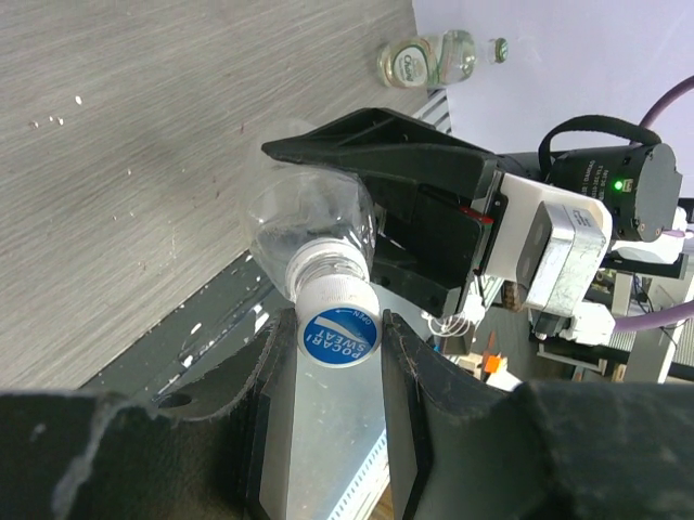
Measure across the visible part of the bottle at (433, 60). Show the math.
Actual size: about 16.8 cm
Edge pixels: (379, 71), (507, 47)
Apparent size = sqrt((507 - 379)^2 + (71 - 47)^2) = 130 px
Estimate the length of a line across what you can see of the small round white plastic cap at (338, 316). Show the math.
Actual size: about 3.1 cm
Edge pixels: (335, 274), (342, 367)
Apparent size = sqrt((342 - 335)^2 + (367 - 274)^2) = 93 px
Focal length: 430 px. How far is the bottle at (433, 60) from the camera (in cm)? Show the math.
Distance from the camera = focal length * actual size / apparent size = 430 * 16.8 / 130 = 55.6 cm
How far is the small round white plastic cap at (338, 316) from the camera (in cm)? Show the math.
Distance from the camera = focal length * actual size / apparent size = 430 * 3.1 / 93 = 14.3 cm
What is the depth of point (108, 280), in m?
0.35
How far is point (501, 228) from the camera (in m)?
0.23
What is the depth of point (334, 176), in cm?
20.9
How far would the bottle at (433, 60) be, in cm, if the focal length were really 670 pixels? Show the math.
Distance from the camera = focal length * actual size / apparent size = 670 * 16.8 / 130 = 86.6 cm
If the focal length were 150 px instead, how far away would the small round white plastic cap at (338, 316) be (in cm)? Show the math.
Distance from the camera = focal length * actual size / apparent size = 150 * 3.1 / 93 = 5.0 cm
